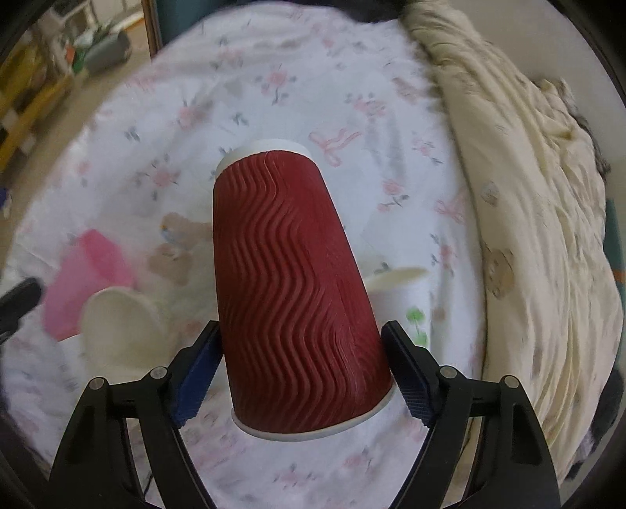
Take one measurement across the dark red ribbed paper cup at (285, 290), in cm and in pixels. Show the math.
True size ≈ 6.4 cm
Opposite edges: (218, 309), (358, 270)
Apparent size = sqrt((358 - 218)^2 + (309 - 270)^2) = 145 px
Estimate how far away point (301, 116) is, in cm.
23.0
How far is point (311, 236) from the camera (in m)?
0.097
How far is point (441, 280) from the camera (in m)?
0.239
